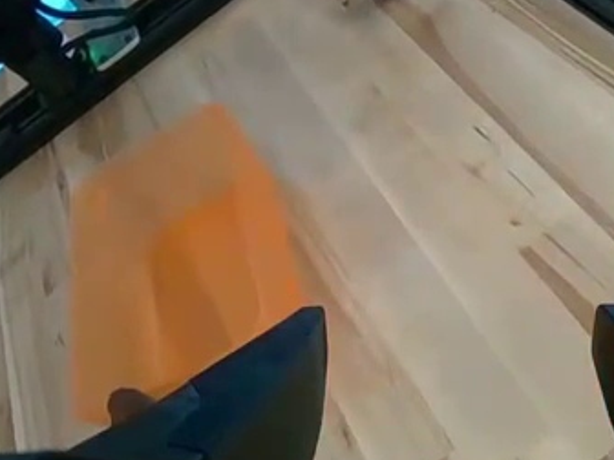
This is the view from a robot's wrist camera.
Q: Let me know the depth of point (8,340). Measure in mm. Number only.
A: 514
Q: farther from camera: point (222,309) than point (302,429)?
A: Yes.
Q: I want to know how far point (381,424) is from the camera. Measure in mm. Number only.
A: 321
